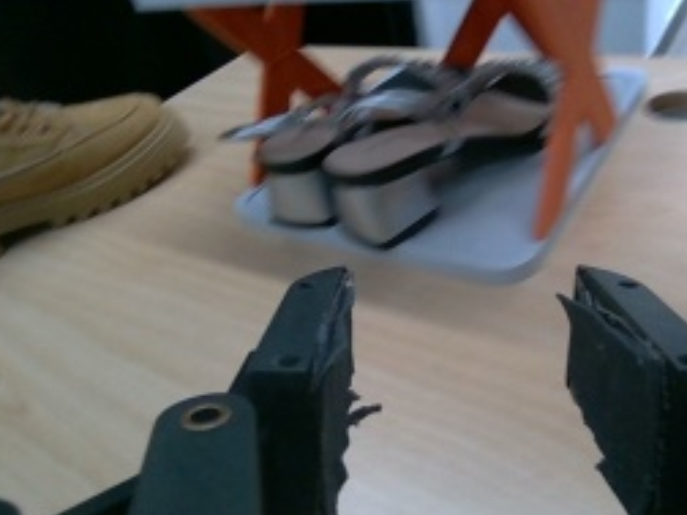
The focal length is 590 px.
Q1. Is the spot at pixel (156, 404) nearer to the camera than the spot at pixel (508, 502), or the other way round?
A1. The nearer one is the spot at pixel (508, 502).

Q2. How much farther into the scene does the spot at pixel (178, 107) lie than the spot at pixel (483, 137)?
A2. The gap is 12.1 inches.

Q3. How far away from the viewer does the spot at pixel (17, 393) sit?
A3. Depth: 14.9 inches.

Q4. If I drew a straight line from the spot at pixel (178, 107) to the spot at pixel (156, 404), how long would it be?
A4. About 17.6 inches apart.

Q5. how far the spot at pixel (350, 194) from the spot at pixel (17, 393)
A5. ~9.2 inches

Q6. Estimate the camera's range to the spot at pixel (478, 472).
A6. 9.7 inches.

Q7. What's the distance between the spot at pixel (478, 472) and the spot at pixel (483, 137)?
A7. approx 8.9 inches

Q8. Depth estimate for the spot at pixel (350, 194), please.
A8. It's about 13.9 inches away.

